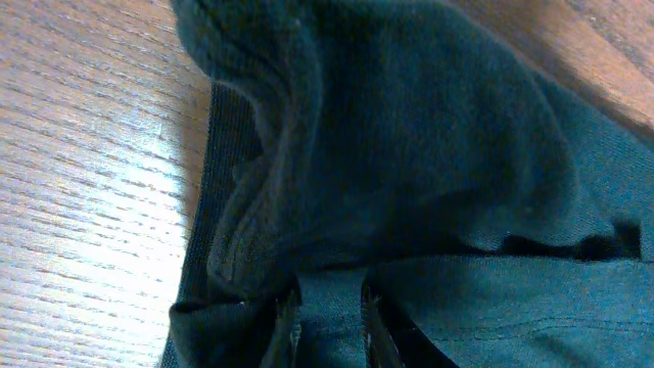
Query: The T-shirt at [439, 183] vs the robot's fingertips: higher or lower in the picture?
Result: higher
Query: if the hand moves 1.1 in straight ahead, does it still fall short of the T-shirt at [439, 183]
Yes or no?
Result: no
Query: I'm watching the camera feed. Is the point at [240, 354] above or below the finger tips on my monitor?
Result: below
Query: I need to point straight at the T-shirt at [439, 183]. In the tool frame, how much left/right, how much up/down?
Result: right by 3.1 cm; up by 3.2 cm
